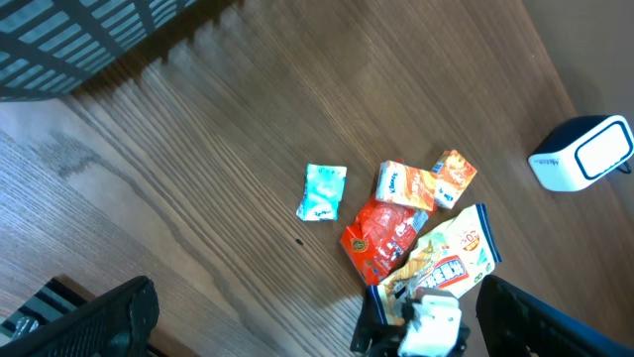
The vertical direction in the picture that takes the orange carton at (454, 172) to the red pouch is down.
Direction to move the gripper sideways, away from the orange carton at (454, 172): left.
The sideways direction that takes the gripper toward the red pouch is right.
